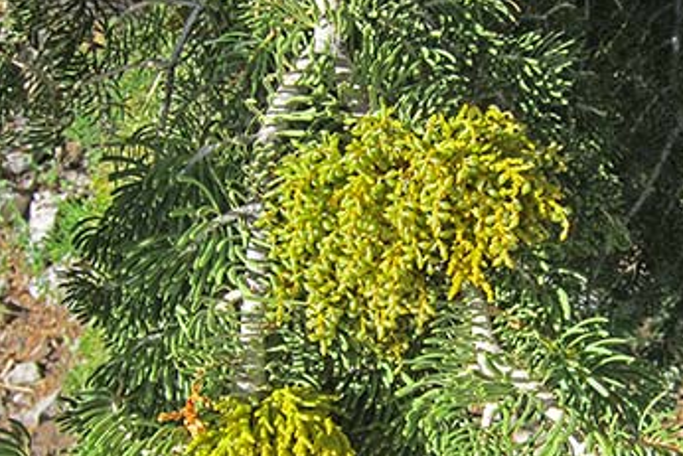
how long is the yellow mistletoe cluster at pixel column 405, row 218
I make the yellow mistletoe cluster at pixel column 405, row 218 about 5.5 in.

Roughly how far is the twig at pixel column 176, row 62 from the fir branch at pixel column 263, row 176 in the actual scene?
Looks like 4.8 in.

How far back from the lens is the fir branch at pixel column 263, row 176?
It's about 28.9 in away.

